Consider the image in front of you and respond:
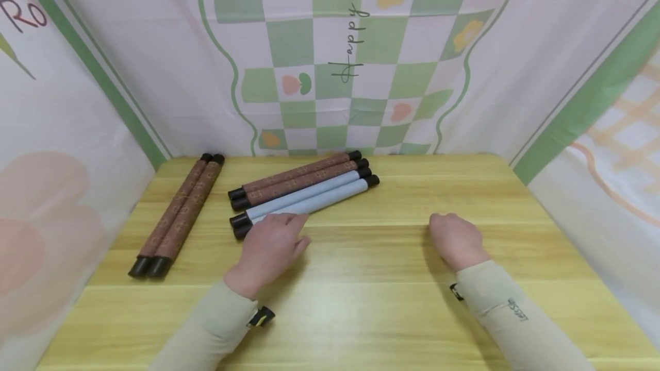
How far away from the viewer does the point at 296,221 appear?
0.43 metres

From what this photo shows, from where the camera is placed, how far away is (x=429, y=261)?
1.674 ft

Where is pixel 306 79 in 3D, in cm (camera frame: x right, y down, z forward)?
(-2.5, -25.4, 53.0)

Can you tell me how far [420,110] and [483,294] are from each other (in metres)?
0.46

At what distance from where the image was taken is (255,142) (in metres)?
0.70

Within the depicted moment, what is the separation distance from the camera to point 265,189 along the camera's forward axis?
604 mm

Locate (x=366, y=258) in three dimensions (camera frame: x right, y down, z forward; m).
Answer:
(0.101, 0.168, 0.513)

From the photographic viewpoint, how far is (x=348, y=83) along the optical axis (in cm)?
54.6

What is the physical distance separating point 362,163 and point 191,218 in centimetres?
45.4

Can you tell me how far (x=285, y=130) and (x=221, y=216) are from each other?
0.957ft

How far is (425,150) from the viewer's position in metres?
0.73

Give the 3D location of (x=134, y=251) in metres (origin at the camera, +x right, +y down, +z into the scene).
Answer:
(-0.398, 0.159, 0.536)

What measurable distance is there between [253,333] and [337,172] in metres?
0.42

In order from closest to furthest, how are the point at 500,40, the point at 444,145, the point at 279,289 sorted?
1. the point at 279,289
2. the point at 500,40
3. the point at 444,145

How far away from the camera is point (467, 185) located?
662mm

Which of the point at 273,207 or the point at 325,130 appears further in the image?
the point at 325,130

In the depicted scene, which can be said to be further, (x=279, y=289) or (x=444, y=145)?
(x=444, y=145)

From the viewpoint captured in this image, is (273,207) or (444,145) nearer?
(273,207)

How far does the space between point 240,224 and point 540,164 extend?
0.75 m

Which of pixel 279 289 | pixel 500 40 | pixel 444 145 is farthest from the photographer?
pixel 444 145

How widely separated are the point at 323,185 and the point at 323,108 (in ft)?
0.69

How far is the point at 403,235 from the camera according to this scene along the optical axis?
1.819 ft

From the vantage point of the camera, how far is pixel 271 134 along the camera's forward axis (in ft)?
2.20
